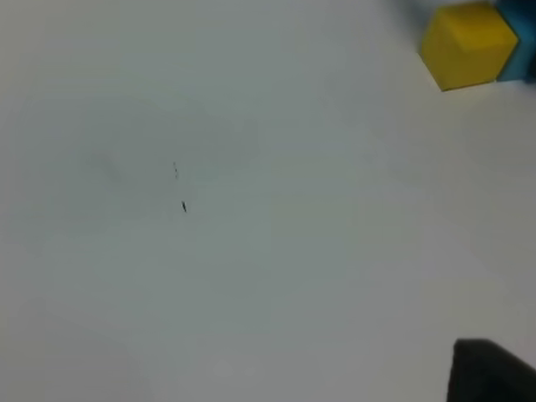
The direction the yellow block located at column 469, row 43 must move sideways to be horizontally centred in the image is left.
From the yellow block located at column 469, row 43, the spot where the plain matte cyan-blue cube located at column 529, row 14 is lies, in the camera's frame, 4.2 cm to the right, 2.0 cm up and 1.2 cm forward.
